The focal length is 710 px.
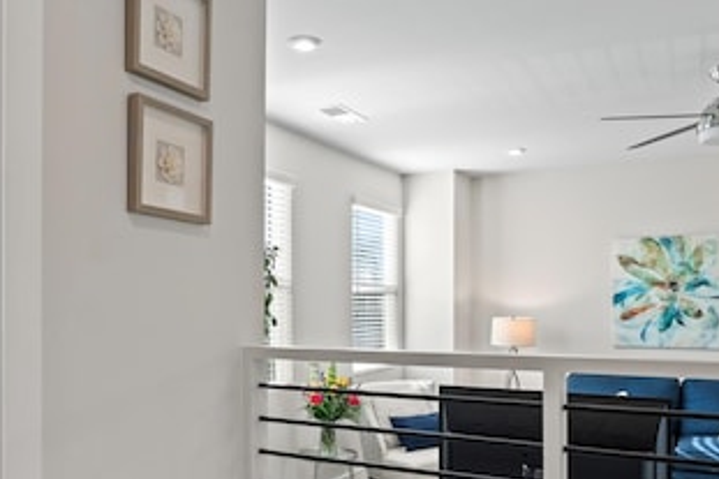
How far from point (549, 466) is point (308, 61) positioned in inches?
95.8

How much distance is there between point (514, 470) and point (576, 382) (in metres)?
2.63

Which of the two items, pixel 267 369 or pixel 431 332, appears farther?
pixel 431 332

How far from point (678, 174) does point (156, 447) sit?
515 centimetres

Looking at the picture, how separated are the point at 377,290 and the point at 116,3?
427 cm

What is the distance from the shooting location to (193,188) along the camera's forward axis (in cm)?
200

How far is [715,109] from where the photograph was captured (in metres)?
3.73

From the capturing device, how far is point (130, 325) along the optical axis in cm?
179

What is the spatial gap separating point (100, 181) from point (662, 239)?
5.10 meters

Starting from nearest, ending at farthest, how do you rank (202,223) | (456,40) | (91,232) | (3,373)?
1. (3,373)
2. (91,232)
3. (202,223)
4. (456,40)

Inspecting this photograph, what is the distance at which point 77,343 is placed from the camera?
1.64 metres

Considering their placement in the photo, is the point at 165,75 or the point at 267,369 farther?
the point at 267,369

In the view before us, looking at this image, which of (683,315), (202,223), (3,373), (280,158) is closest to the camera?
(3,373)

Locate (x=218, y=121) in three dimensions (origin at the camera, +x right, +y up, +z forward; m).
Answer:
(-0.43, 0.35, 2.15)

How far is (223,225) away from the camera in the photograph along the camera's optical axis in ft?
7.05

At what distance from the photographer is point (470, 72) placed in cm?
382

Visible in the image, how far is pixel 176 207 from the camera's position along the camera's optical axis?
1.94 metres

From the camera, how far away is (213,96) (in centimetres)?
214

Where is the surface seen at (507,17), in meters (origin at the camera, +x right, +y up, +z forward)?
(0.62, 0.93, 3.14)

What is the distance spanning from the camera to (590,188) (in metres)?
6.15

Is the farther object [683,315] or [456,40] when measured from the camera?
[683,315]

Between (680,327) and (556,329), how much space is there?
37.9 inches

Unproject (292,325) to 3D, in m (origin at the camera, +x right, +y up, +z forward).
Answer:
(-0.45, -0.58, 4.66)
